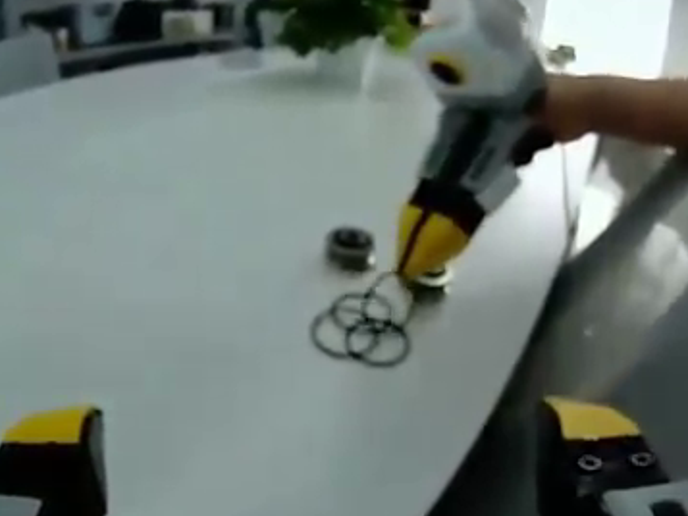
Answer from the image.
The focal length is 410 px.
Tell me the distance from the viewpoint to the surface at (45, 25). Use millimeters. 1719
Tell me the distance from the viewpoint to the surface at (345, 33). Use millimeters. 808
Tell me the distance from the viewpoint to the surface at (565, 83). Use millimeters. 255
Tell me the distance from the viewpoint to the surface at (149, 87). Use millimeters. 799
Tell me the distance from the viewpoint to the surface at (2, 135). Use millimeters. 506
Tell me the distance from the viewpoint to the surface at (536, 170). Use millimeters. 606
